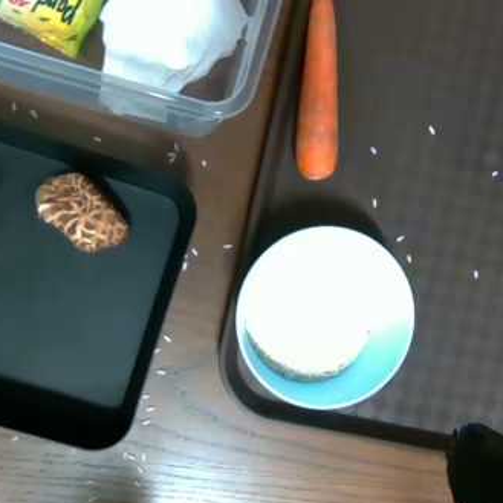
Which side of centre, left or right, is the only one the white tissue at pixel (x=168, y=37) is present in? left
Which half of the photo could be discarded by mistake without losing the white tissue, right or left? right
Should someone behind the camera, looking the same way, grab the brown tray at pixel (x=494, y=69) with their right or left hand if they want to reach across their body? left
